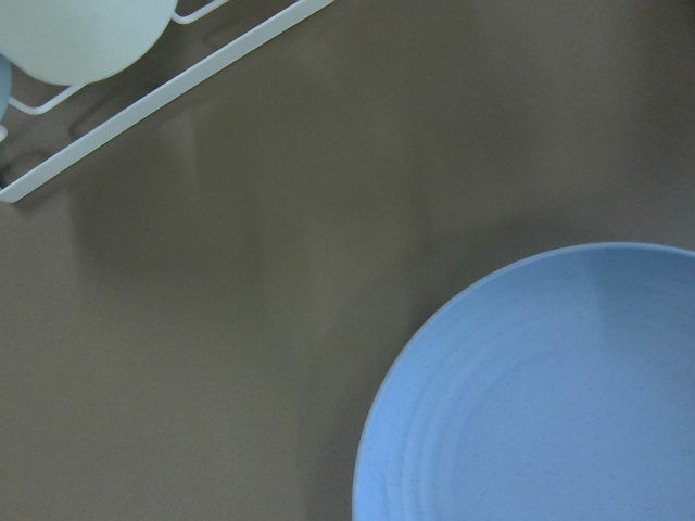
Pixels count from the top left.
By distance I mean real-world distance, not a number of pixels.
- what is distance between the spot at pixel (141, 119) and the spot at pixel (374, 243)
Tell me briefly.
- I get 13.7 centimetres.
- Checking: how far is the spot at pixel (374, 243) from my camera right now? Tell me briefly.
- Maybe 24.9 centimetres.
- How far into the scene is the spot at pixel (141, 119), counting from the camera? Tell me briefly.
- Depth: 26.2 centimetres.
